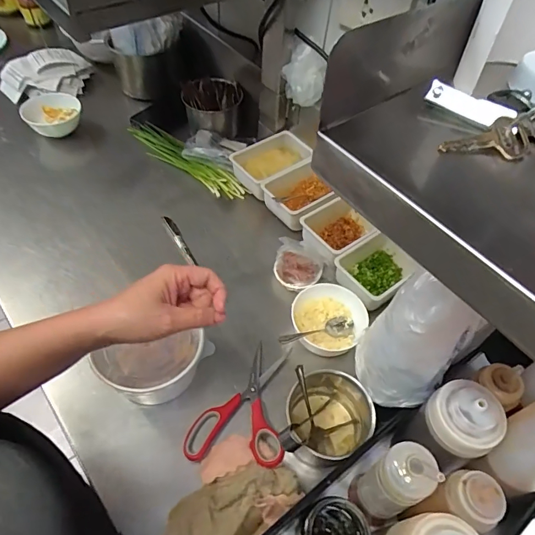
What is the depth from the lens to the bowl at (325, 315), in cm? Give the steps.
Opposite edges: (291, 318), (369, 318)
True span across the view ≈ 11.2 cm
Span in pixels = 369 − 291 = 78 px
Focal length ≈ 420 px
Depth = focal length × true span ÷ span in pixels = 420 × 11.2 ÷ 78 = 60.3 cm
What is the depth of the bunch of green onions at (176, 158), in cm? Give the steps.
Opposite edges: (132, 126), (244, 198)
True span across the view ≈ 26.2 cm
Span in pixels = √((244 − 132)² + (198 − 126)²) = 133 px
Depth = focal length × true span ÷ span in pixels = 420 × 26.2 ÷ 133 = 82.7 cm
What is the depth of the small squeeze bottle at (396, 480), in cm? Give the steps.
Opposite edges: (363, 511), (431, 453)
True span across the view ≈ 9.0 cm
Span in pixels = √((431 − 363)² + (511 − 453)²) = 89 px
Depth = focal length × true span ÷ span in pixels = 420 × 9.0 ÷ 89 = 42.5 cm
